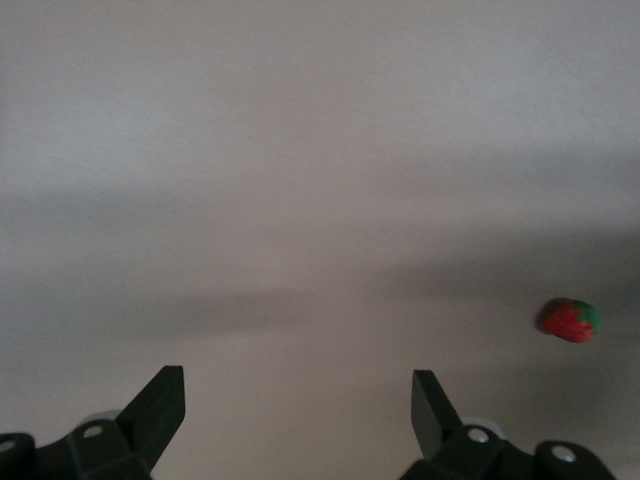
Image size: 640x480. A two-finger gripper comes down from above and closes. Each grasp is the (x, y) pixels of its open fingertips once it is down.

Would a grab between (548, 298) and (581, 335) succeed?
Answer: Yes

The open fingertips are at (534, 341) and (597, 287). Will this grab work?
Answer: Yes

